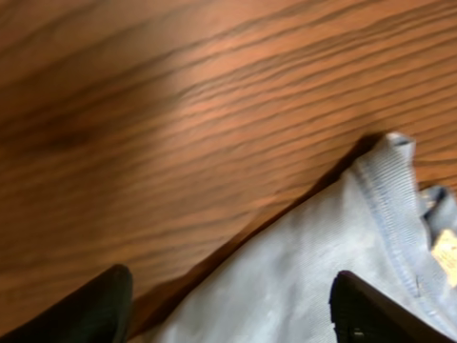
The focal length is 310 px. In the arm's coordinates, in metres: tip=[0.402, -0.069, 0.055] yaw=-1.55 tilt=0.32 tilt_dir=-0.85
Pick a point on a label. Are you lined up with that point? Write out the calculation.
Label: pixel (452, 252)
Going straight down, the gripper lands at: (200, 208)
Error right in the image: about 0.133 m
Error up in the image: about -0.028 m
Image right, in the arm's axes = (cos(yaw), sin(yaw)) = (cos(-1.55), sin(-1.55)) = (0.021, -1.000)
Image up, in the arm's axes = (-sin(yaw), cos(yaw)) = (1.000, 0.021)
Move = error right * image right + error up * image up = 0.133 * (0.021, -1.000) + (-0.028) * (1.000, 0.021) = (-0.025, -0.134) m
Target = tip + move = (0.402, -0.069) + (-0.025, -0.134) = (0.377, -0.203) m
Distance to move = sqrt((-0.025)^2 + (-0.134)^2) = 0.136 m
Lined up (within 0.02 m)? 0.136 >= 0.02, so no
